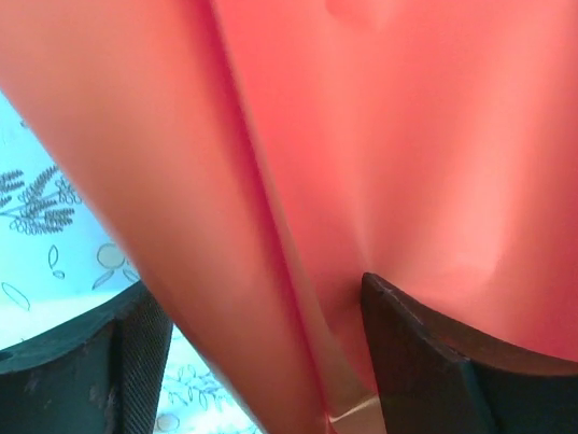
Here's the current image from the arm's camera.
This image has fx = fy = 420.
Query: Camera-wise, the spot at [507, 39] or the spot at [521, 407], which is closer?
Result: spot at [521, 407]
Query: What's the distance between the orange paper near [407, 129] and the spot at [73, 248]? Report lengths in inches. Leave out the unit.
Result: 4.6
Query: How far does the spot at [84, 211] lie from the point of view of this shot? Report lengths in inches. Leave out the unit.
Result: 5.3
